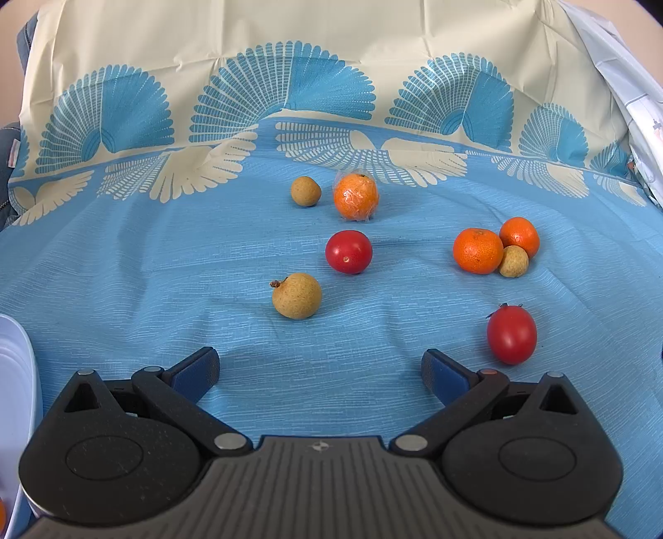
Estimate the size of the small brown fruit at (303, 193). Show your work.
Physical span: about 2.5 cm
Edge pixels: (295, 202), (315, 182)
Span in pixels = sqrt((315 - 295)^2 + (202 - 182)^2) = 28 px
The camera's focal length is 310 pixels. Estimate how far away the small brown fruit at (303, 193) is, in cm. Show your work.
Distance = focal length * physical span / span in pixels = 310 * 2.5 / 28 = 27.7 cm
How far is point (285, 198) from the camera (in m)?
0.280
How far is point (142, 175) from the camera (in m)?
0.323
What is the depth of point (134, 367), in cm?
13.5
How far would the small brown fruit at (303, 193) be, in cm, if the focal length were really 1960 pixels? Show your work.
Distance = focal length * physical span / span in pixels = 1960 * 2.5 / 28 = 175.0 cm
